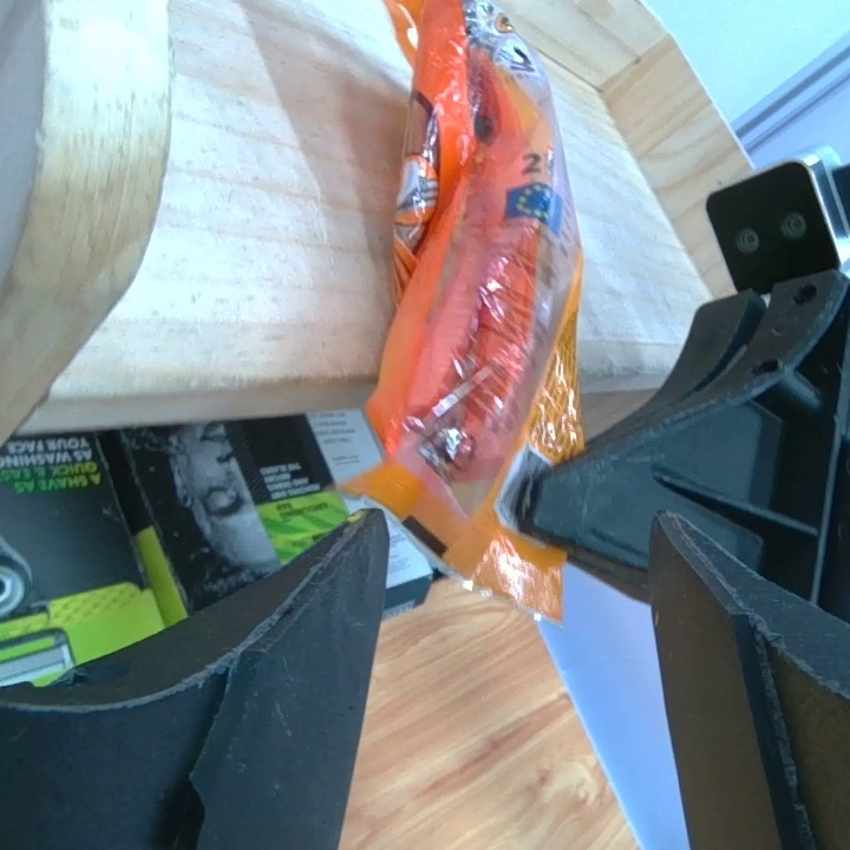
Operator: Does the box at (x=14, y=597) have to move farther from or closer to the camera to get to the narrow orange BIC blister pack at (x=476, y=397)?
Robot: closer
Operator: What lateral direction should the gripper take to approach the box at (x=14, y=597)?
Robot: left
Operator: Toward which side of the frame must the box at (x=14, y=597) be moved to get to the narrow orange BIC blister pack at (x=476, y=397)? Say left or right.
Robot: right
Operator: Which is it in the photo: is the box at (x=14, y=597) up or down from the narrow orange BIC blister pack at (x=476, y=397)?
Robot: down
